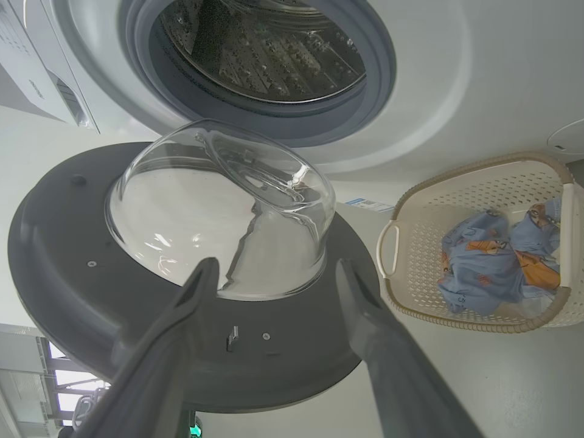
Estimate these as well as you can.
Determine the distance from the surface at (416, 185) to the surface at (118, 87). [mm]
Estimated: 507 mm.
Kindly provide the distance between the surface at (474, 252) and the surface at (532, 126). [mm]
178 mm
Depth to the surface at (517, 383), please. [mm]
438 mm.
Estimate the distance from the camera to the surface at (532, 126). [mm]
Its depth is about 370 mm.
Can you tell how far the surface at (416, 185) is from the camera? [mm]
Around 543 mm.
